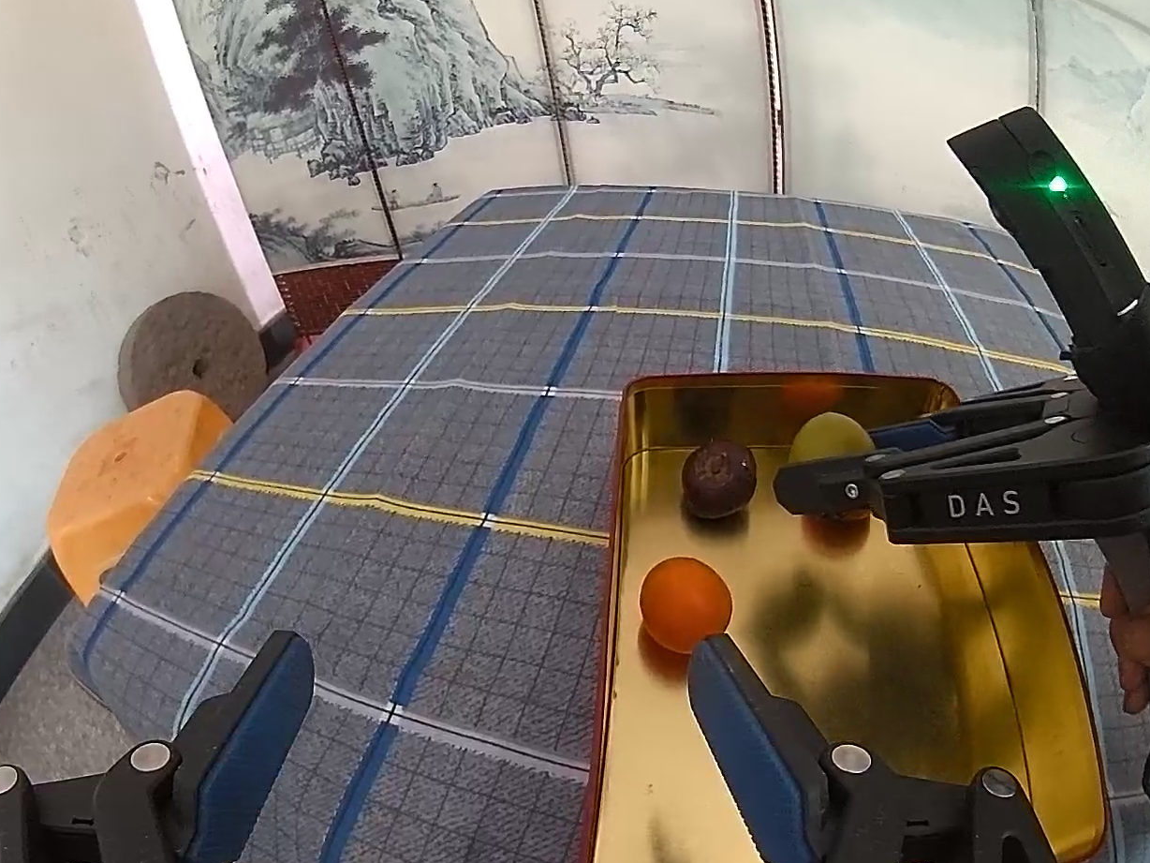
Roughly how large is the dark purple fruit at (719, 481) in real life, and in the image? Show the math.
Actual size ~ 3.8 cm
Endpoints: (719, 439), (719, 521)
Size in the image = 521 - 439 = 82 px
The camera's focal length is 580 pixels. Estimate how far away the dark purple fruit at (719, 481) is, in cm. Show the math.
Distance from the camera = focal length * actual size / size in the image = 580 * 3.8 / 82 = 26.9 cm
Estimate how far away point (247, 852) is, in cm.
18.8
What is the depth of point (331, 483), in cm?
34.0
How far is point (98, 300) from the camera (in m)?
1.22
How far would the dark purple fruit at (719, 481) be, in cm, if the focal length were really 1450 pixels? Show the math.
Distance from the camera = focal length * actual size / size in the image = 1450 * 3.8 / 82 = 67.2 cm
